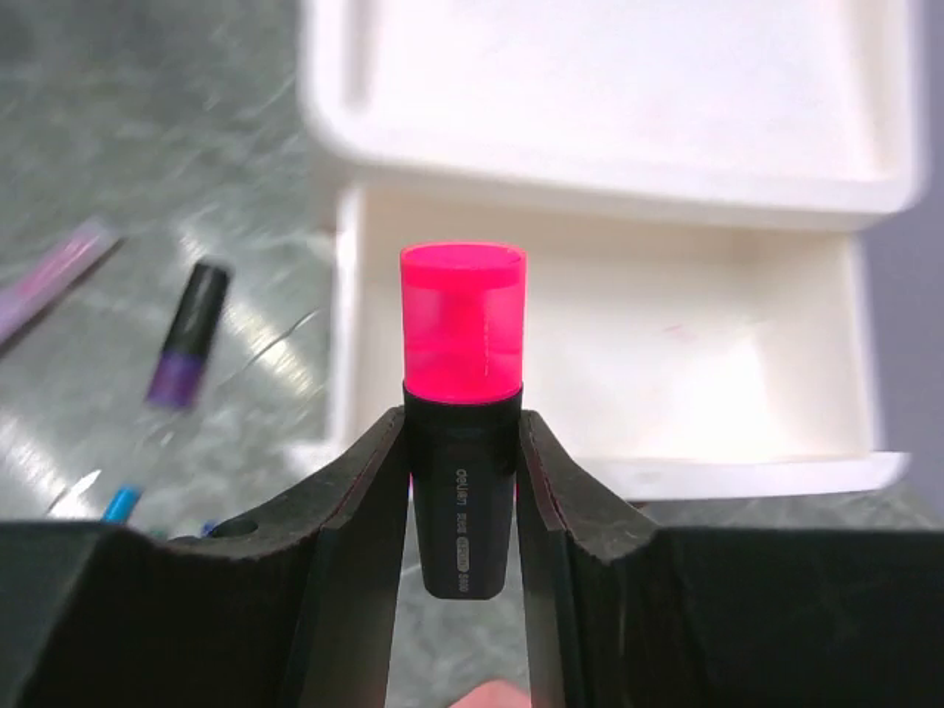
(1) Compute the real length of the pink-and-black marker at (463, 288). (Unit: cm)
Solution: ~8.6 cm
(2) distance camera the pink-and-black marker at (463, 288)
(Unit: cm)
Solution: ~11.5 cm
(3) What's the actual width across the pink-and-black marker at (463, 288) (cm)?
Solution: ~2.5 cm
